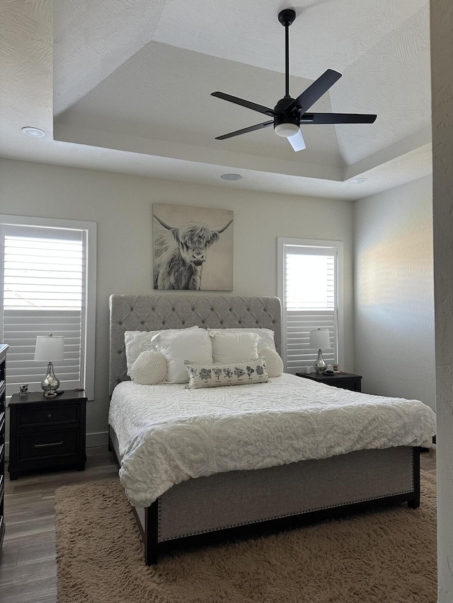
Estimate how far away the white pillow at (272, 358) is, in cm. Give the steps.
Endpoints: (262, 343), (278, 376)
Actual size ≈ 35.2 cm
Apparent size = √((278 - 262)² + (376 - 343)²) = 37 px
Focal length ≈ 430 px
Depth = focal length × actual size / apparent size = 430 × 35.2 / 37 = 409.1 cm
